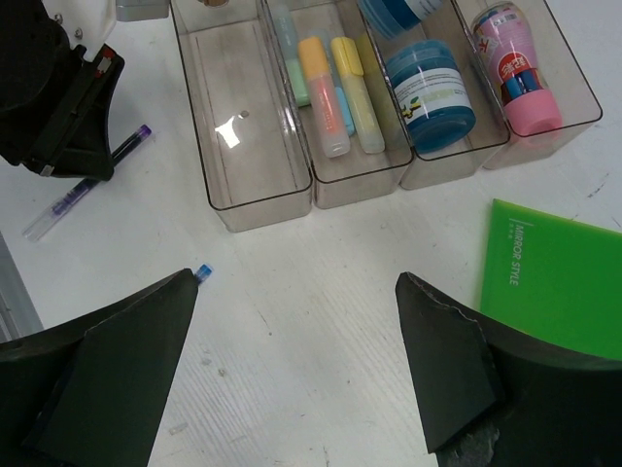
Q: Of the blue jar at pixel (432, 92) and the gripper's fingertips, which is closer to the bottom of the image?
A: The gripper's fingertips are nearer the bottom of the image than the blue jar at pixel (432, 92).
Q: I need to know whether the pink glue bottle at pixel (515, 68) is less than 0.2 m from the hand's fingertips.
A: no
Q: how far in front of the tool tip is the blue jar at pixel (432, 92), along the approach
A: 0.193 m along the approach axis.
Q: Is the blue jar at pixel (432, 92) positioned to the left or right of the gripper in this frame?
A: Going by the photo, right.
